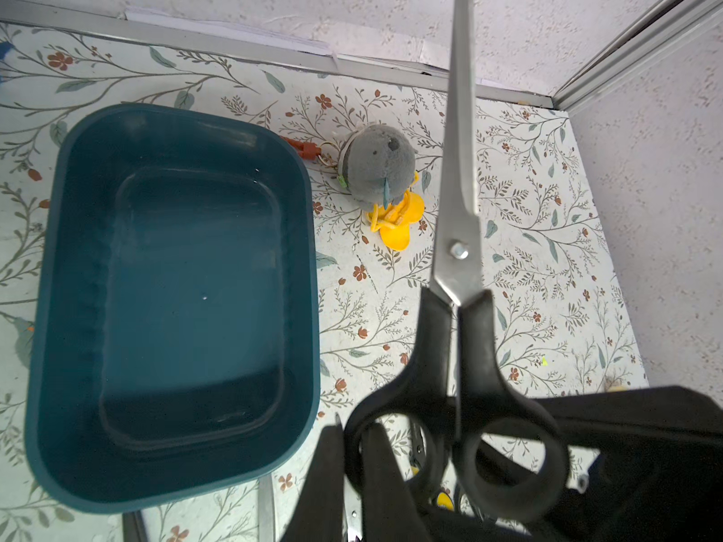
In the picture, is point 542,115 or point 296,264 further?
point 542,115

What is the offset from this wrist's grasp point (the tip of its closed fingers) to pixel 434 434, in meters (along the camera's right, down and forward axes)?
(0.021, -0.003, -0.004)

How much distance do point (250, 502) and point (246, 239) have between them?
20.6 cm

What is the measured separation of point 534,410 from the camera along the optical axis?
3.50 inches

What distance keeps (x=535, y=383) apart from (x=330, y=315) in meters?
0.285

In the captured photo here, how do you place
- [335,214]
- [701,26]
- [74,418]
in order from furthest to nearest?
1. [701,26]
2. [335,214]
3. [74,418]

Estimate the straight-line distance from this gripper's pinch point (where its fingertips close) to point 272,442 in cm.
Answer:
17.6

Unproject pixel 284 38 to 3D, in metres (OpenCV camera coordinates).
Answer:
(-0.086, -0.245, 0.340)

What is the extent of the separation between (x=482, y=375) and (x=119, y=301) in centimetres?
27.2

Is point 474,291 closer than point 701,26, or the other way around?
point 474,291

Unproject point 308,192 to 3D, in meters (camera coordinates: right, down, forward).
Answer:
(-0.046, -0.064, 0.265)

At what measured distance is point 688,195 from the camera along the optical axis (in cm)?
49.7

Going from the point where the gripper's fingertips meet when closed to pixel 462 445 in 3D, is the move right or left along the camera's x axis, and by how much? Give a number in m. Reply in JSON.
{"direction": "right", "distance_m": 0.029}

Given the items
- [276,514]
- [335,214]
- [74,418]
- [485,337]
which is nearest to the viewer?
[485,337]

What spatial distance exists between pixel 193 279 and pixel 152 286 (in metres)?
0.030

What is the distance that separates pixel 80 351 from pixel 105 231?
0.087 metres

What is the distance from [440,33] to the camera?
411 mm

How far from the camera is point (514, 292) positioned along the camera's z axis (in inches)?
15.81

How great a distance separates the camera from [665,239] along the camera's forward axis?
51.5 centimetres

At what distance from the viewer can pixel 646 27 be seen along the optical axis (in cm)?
43.9

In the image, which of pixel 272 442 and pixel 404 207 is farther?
pixel 404 207

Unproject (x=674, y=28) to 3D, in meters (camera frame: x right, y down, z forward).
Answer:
(0.466, -0.338, 0.442)

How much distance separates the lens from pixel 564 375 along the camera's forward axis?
1.346 feet

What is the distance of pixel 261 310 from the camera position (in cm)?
27.7

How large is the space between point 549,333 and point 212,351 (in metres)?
0.413

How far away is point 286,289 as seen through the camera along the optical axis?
0.288 meters

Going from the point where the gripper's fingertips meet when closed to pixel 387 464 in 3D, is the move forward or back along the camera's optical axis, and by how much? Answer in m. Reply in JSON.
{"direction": "back", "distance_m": 0.026}
